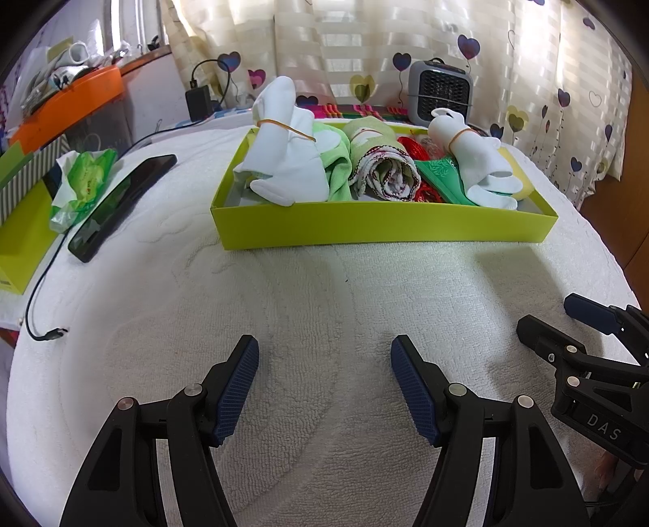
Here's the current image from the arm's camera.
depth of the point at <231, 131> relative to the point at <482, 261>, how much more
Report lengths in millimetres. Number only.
164

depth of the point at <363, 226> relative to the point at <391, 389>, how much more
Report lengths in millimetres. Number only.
42

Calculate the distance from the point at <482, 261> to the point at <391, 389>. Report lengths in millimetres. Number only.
116

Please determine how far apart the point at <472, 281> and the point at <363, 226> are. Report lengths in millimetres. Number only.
81

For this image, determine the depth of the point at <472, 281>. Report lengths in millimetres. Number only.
143

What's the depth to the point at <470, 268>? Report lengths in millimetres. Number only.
150

